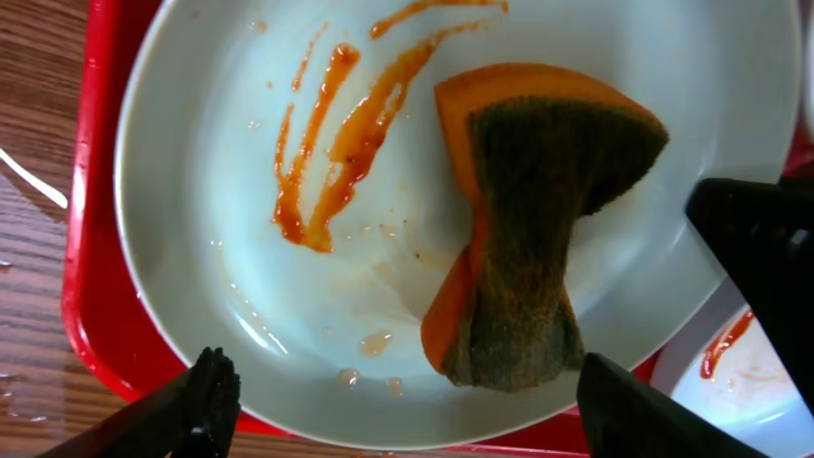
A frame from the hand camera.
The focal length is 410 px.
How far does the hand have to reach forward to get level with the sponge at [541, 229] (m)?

0.024 meters

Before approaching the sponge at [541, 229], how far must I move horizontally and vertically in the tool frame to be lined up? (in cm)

right by 3.5 centimeters and up by 2.6 centimeters

